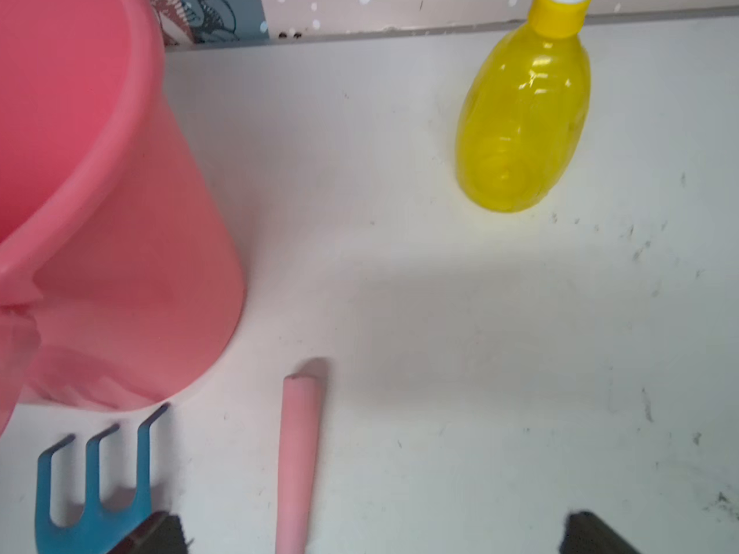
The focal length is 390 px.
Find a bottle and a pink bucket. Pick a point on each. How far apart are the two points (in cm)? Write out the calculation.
Bottle: pixel (524, 110), depth: about 25.0 cm
Pink bucket: pixel (30, 270), depth: about 12.0 cm
Difference across the image: about 22.9 cm
Depth difference = 25.0 - 12.0 = 13.0 cm
Straight-line distance = sqrt(difference across the image^2 + depth difference^2) = sqrt(22.9^2 + 13.0^2) = 26.3 cm
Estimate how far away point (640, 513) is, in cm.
24.2
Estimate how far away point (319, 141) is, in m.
0.365
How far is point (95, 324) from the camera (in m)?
0.169
